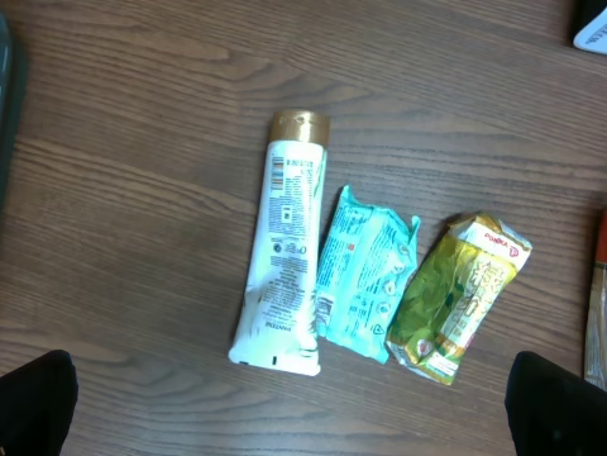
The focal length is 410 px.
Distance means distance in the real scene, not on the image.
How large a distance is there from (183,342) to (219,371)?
4.1cm

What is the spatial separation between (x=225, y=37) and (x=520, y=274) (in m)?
0.338

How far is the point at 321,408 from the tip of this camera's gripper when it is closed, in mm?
302

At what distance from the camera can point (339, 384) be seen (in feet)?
1.210

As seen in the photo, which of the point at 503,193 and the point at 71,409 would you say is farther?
the point at 503,193

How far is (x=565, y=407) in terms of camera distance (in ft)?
0.240

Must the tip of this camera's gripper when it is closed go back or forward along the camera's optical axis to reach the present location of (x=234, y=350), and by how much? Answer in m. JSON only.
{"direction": "forward", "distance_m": 0.247}

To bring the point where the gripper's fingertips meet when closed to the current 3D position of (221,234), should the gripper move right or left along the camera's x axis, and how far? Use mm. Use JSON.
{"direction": "left", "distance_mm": 67}

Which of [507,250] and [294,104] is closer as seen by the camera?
[507,250]

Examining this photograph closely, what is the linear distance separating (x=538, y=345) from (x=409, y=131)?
225 mm

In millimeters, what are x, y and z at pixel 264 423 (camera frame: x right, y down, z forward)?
(-35, 175, 365)

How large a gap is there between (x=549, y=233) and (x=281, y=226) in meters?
0.245

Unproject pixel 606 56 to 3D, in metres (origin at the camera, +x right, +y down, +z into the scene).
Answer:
(0.273, -0.155, 0.380)

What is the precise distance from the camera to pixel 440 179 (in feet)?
1.222

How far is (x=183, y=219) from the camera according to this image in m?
0.360

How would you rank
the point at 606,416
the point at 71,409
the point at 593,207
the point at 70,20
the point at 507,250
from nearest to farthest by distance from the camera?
the point at 606,416
the point at 71,409
the point at 507,250
the point at 70,20
the point at 593,207

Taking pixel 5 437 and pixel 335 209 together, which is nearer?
pixel 5 437

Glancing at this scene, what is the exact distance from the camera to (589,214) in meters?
0.380

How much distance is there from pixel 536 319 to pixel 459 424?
4.63 inches

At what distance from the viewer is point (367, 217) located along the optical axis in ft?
1.122

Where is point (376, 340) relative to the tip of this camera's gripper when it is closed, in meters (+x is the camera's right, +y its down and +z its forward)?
(0.065, 0.058, 0.245)

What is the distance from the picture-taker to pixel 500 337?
37.6 centimetres

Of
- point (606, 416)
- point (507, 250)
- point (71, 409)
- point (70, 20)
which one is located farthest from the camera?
point (70, 20)

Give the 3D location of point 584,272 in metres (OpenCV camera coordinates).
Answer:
(0.254, 0.041, 0.380)

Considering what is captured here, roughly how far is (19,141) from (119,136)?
0.295ft

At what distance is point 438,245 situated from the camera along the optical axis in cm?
36.3

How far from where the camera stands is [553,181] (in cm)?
37.8
